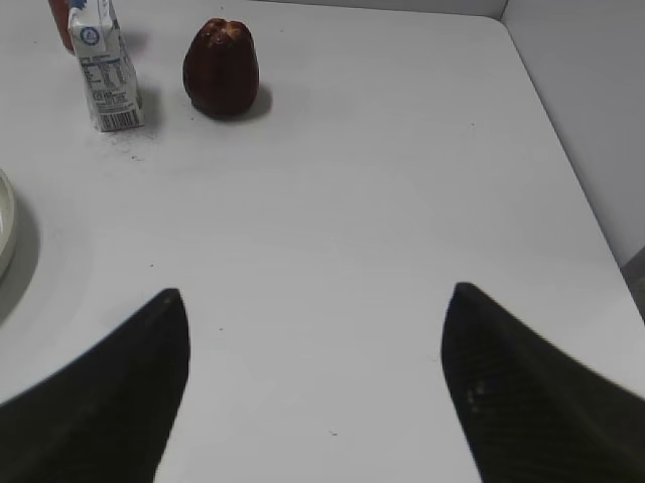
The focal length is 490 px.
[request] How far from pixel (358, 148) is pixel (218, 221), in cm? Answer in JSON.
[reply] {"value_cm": 15.0}
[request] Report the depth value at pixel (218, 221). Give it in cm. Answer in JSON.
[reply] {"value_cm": 39.7}
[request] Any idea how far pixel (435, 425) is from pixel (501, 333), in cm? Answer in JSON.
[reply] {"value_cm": 23.9}
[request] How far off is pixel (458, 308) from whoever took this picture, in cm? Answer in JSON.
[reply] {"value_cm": 11.1}
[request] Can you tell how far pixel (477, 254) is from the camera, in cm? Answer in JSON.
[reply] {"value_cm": 39.3}
